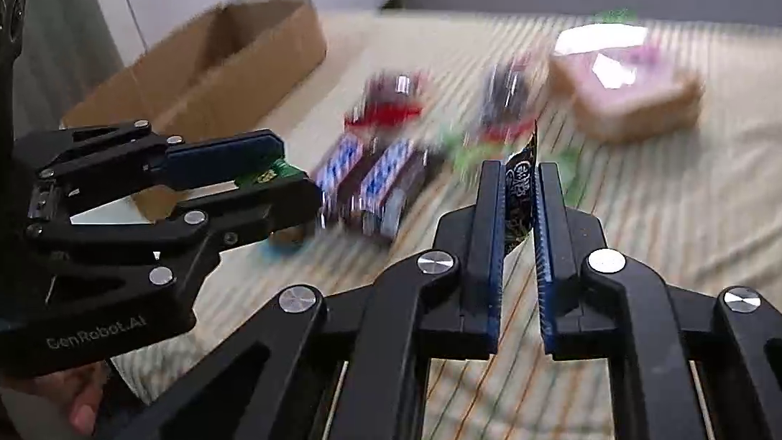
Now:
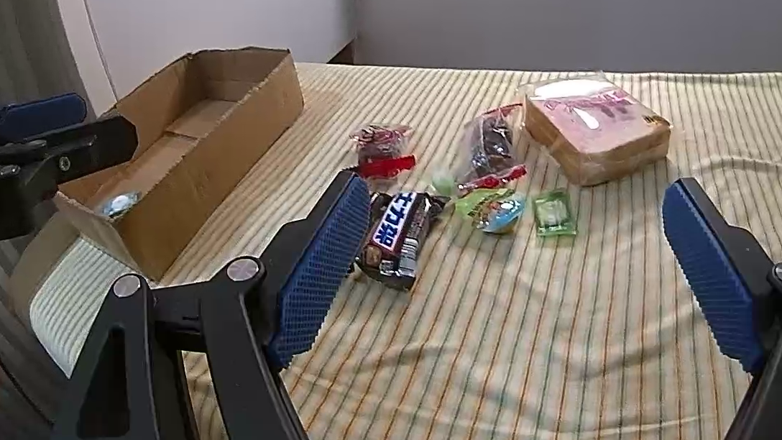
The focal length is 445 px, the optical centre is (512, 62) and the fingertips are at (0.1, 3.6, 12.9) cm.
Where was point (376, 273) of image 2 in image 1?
[358, 228]
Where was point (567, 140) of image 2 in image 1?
[581, 98]
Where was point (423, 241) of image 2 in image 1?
[414, 197]
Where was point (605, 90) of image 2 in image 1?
[634, 46]
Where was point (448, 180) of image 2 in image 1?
[456, 134]
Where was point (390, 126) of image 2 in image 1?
[403, 74]
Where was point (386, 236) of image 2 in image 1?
[374, 189]
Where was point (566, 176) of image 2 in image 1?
[582, 135]
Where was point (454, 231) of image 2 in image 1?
[450, 189]
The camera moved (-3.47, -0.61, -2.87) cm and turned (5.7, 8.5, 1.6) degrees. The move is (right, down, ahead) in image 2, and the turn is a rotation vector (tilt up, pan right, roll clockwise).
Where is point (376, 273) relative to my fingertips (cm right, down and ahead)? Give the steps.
Match in image 1: (358, 228)
Lens distortion: noticeable, but triangulation still works here
Corrected for the turn = (358, 228) rotated by (-5.7, -8.5, -1.6) degrees = (276, 300)
Parallax in x = 276 - 376 = -100 px
Pixels from centre = 276 - 512 = -236 px
Depth = (focal length * move right - pixels from centre * move ahead) / parallax = (445 * (-3.47) - (-236) * (-2.87)) / (-100) = (-1544.15 - 677.32) / (-100) = -2221.47 / (-100) = 22.2 cm
Right of the camera: about -7.7 cm
Down from the camera: about 11.9 cm
From the fingertips = (right, down, depth) - fingertips = (-7.7, 11.9, 22.2) - (0.1, 3.6, 12.9) = (-7.8, 8.3, 9.3) cm
Between the fingers? no
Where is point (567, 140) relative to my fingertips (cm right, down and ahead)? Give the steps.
Match in image 1: (581, 98)
Lens distortion: small
Corrected for the turn = (581, 98) rotated by (-5.7, -8.5, -1.6) degrees = (516, 141)
Parallax in x = 516 - 567 = -51 px
Pixels from centre = 516 - 512 = 4 px
Depth = (focal length * move right - pixels from centre * move ahead) / parallax = (445 * (-3.47) - 4 * (-2.87)) / (-51) = (-1544.15 - (-11.48)) / (-51) = -1532.67 / (-51) = 30.1 cm
Right of the camera = (x - centre x) * depth / focal length = (567 - 512) * 30.1 / 445 = 3.7 cm
Down from the camera = (y - centre y) * depth / focal length = (140 - 62) * 30.1 / 445 = 5.3 cm
From the fingertips = (right, down, depth) - fingertips = (3.7, 5.3, 30.1) - (0.1, 3.6, 12.9) = (3.6, 1.7, 17.2) cm
Between the fingers? no
